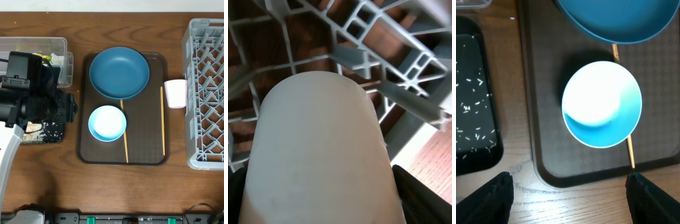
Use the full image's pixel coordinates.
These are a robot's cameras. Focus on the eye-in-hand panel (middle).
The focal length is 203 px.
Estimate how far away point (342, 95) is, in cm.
8.8
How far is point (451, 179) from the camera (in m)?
0.244
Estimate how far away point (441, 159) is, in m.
0.232
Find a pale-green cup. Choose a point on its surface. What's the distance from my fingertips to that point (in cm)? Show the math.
Where the fingertips would meet: pixel (315, 185), depth ~ 9.5 cm
Pale-green cup: pixel (317, 143), depth ~ 7.3 cm
Forward = object depth - fingertip depth = 7.3 - 9.5 = -2.2 cm
Right of the fingertips ~ 0.1 cm
Down from the fingertips ~ -2.3 cm
Total distance = sqrt(forward**2 + right**2 + down**2) = sqrt((-2.2)**2 + 0.1**2 + (-2.3)**2) = 3.2 cm
